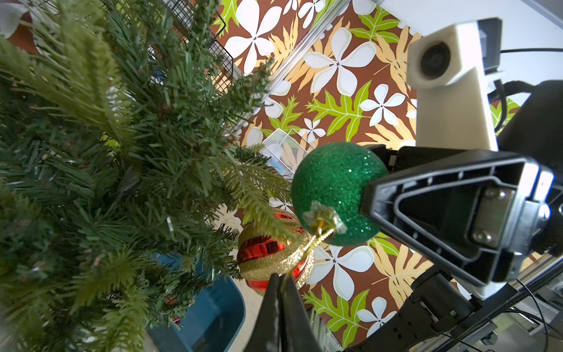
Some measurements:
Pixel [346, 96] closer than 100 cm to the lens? yep
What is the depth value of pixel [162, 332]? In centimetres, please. Pixel [162, 332] sits about 30.5 cm away.
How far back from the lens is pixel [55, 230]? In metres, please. I'd say 0.106 m.
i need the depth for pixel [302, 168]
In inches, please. Pixel [302, 168] sits about 4.2 in away.
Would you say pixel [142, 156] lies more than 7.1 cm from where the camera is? yep
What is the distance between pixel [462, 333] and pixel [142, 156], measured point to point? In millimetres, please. It's about 528 mm.
